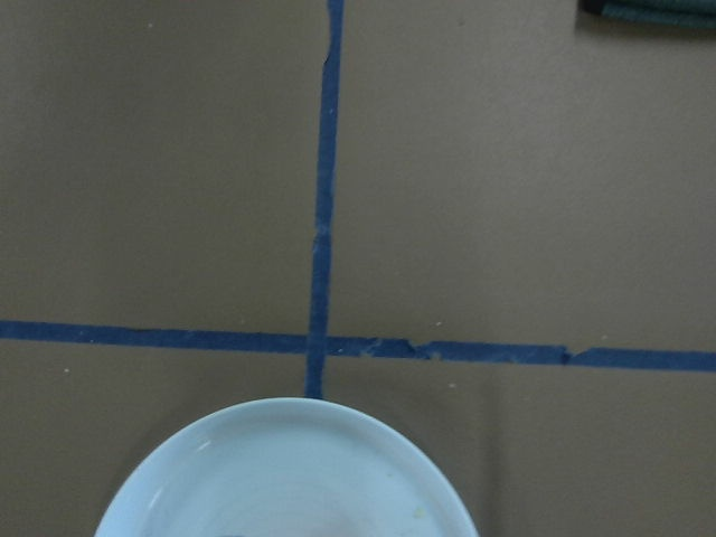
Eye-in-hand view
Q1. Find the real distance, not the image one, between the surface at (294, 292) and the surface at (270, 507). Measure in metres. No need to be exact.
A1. roughly 0.11 metres

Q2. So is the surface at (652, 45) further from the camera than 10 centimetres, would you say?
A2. yes

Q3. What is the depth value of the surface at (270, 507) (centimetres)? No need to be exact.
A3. roughly 25 centimetres

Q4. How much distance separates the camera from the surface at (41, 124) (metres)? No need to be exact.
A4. roughly 0.30 metres

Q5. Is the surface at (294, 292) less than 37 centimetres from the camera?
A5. yes

